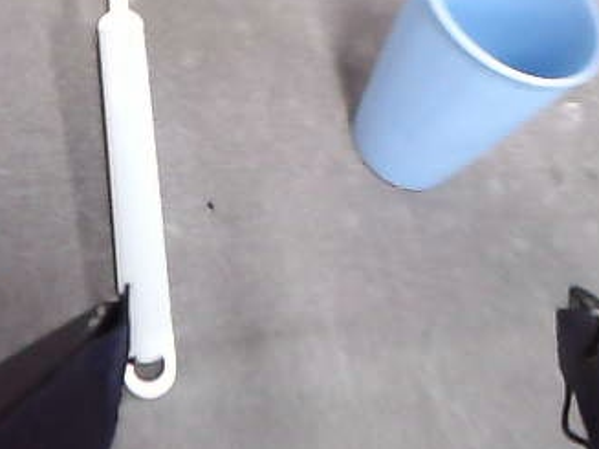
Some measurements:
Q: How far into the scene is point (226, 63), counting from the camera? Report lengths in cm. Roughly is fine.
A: approx. 40 cm
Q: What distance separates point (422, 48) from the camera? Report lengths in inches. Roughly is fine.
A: approx. 13 in
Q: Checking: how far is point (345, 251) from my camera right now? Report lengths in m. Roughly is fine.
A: approx. 0.37 m
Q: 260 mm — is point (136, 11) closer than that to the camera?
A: nope
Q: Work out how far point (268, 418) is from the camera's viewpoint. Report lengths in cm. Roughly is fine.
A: approx. 32 cm
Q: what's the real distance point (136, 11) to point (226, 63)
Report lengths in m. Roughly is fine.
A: approx. 0.05 m
